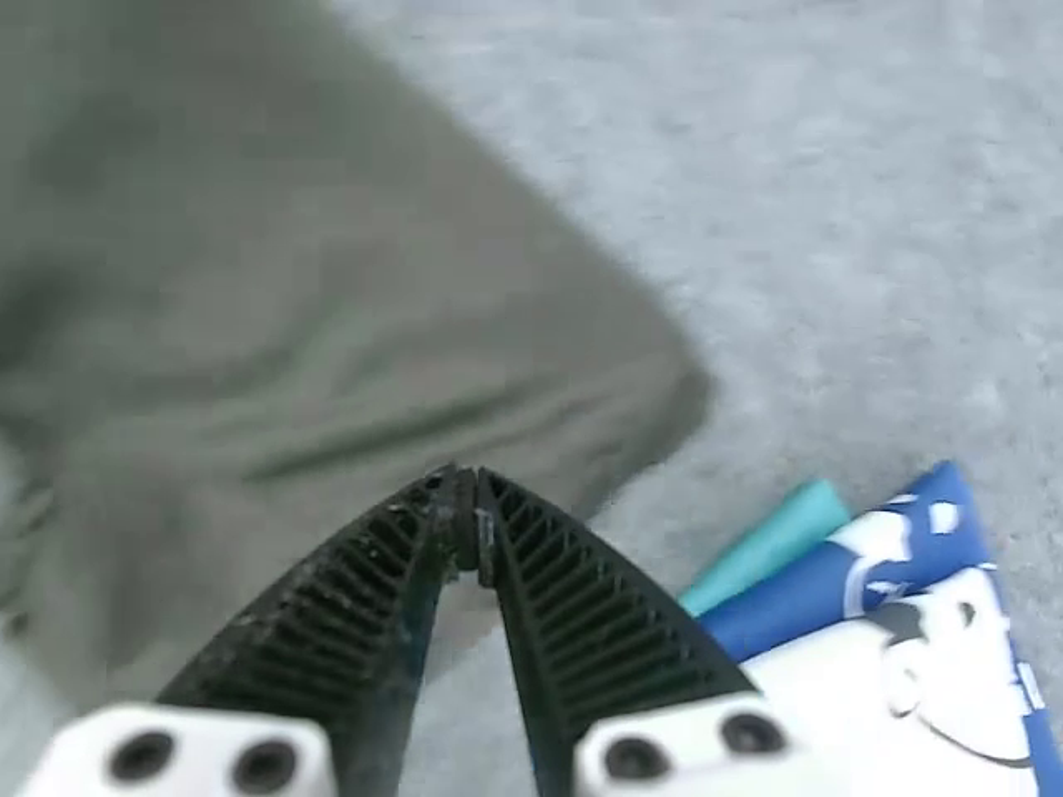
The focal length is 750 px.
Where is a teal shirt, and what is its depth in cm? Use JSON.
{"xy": [764, 557], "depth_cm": 25.8}
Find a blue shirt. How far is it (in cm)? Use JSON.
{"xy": [864, 567], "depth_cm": 24.8}
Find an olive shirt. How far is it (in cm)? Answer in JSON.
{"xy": [251, 283], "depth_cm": 23.0}
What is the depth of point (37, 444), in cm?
22.5
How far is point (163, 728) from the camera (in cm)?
7.5
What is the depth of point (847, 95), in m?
0.246
